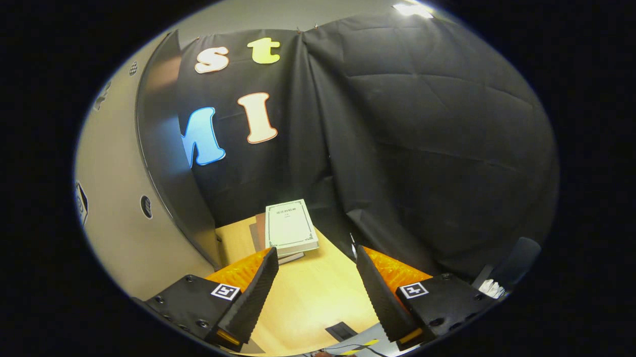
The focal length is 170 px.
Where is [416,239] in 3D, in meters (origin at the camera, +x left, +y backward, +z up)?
(-0.512, -0.674, -0.351)

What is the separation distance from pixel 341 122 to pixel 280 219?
0.562 metres

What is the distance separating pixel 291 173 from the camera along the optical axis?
91.6 centimetres

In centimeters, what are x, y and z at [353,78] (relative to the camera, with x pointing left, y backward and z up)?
(-16.9, -62.7, 54.5)

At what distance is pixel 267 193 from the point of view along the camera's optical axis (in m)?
0.866

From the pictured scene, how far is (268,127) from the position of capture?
801mm

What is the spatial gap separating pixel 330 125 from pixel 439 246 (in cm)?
87.8

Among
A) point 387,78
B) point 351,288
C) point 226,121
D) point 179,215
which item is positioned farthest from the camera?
point 226,121

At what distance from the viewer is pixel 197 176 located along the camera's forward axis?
61.7 centimetres

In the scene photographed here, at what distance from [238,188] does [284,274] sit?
53.0 centimetres

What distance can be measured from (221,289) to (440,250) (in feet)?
3.006

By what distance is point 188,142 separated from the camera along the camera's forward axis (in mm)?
553

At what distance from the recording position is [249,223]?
68.5 centimetres

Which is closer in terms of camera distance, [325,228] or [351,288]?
[351,288]

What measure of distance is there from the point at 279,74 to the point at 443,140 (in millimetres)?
924

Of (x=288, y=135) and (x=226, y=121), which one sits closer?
(x=226, y=121)

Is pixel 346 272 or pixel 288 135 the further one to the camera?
pixel 288 135

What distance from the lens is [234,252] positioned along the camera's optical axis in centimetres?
53.2

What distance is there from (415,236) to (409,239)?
0.038 m

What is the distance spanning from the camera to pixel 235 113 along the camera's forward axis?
68.2 centimetres

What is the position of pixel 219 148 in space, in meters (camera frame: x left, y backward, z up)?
(0.469, -0.666, 0.165)

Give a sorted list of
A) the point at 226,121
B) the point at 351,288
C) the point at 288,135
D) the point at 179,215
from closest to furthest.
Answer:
the point at 179,215
the point at 351,288
the point at 226,121
the point at 288,135

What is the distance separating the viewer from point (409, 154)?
57.6 centimetres
